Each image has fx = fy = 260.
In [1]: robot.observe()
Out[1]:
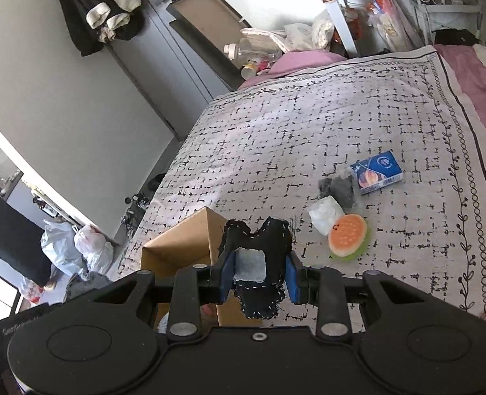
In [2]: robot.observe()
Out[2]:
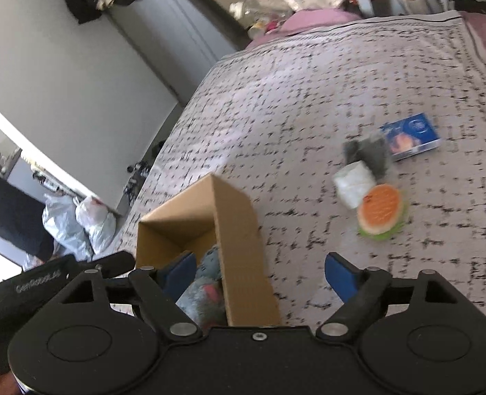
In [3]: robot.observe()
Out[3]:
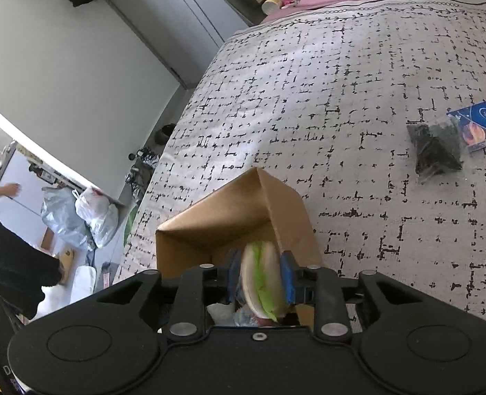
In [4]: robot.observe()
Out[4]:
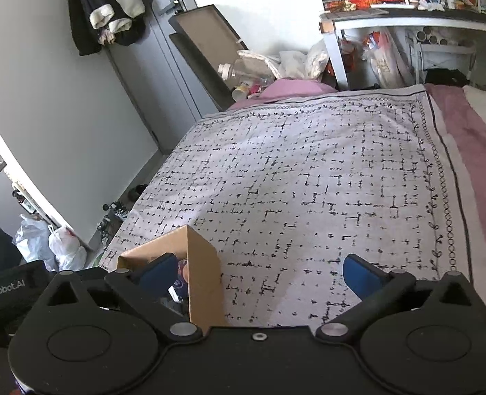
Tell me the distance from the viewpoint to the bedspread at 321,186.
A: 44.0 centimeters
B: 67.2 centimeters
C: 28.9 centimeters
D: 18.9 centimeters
A
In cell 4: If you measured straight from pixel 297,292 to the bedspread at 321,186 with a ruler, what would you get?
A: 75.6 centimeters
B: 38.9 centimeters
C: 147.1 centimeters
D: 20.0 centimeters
D
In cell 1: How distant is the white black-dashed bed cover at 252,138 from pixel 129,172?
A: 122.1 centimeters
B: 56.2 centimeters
A
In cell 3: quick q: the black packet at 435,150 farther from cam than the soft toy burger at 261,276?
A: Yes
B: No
A
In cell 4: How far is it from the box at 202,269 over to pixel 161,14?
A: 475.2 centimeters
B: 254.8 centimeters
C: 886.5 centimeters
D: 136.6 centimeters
D
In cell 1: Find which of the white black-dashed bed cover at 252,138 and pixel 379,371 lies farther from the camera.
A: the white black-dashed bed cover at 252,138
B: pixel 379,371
A
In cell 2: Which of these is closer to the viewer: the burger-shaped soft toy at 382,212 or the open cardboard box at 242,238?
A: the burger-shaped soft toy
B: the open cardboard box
A
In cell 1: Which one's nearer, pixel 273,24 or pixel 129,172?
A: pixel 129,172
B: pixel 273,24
B
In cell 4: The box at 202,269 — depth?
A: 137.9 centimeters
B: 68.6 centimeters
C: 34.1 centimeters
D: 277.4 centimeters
C
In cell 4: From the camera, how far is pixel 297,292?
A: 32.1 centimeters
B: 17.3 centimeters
A
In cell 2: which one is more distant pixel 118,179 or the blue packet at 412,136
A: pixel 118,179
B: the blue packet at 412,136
A
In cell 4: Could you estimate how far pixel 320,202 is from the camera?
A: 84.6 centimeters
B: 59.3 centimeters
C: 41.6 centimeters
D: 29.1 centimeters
C
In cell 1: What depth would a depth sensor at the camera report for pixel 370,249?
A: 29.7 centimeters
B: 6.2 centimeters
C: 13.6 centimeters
A
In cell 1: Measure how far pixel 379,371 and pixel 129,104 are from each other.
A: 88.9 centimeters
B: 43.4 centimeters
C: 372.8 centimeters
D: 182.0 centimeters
D
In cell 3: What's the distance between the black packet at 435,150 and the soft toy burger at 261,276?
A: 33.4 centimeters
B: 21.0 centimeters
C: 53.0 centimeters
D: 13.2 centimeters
B
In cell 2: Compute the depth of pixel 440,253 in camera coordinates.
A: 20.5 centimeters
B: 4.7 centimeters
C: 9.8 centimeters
A
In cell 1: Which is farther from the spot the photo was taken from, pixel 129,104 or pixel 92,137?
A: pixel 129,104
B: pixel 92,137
A
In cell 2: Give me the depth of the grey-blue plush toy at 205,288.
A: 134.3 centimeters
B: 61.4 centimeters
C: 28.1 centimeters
C
